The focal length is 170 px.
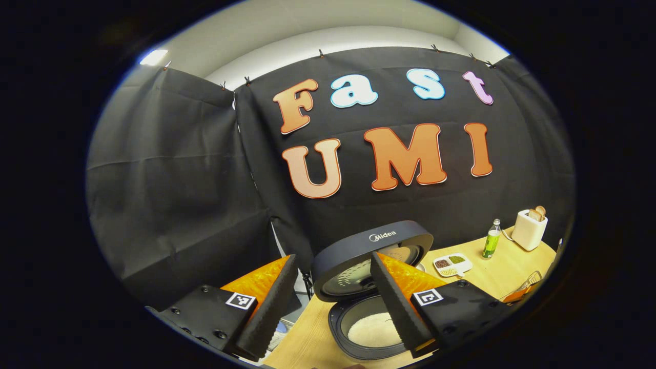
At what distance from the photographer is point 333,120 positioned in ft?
2.49

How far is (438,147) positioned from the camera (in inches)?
23.53

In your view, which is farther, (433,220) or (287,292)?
(433,220)

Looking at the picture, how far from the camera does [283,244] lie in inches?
42.73

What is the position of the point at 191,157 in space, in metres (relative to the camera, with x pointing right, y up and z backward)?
(-0.620, 0.148, -0.539)

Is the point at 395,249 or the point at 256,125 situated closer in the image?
the point at 395,249

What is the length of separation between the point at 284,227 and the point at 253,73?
4.475 ft

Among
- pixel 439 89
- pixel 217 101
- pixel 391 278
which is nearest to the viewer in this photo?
pixel 391 278

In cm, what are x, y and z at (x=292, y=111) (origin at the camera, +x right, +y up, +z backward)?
(-20.5, 48.2, -83.0)

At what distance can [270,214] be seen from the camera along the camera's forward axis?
1041 millimetres

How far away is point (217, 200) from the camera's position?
65.3 cm

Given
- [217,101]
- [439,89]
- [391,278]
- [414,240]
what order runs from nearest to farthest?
1. [391,278]
2. [414,240]
3. [439,89]
4. [217,101]

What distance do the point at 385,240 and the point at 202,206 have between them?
2.353 feet

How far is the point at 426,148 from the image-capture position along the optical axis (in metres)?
0.62

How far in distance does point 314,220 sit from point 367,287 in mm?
646

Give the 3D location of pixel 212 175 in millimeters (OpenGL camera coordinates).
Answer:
(-570, 58, -655)

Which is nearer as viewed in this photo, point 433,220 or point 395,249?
point 395,249

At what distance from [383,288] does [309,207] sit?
830 millimetres

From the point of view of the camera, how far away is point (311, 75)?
2.477ft

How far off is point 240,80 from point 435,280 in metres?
1.56

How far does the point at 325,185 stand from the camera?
2.763ft

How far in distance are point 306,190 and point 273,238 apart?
18.25 inches

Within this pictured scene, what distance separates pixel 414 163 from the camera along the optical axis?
645 millimetres
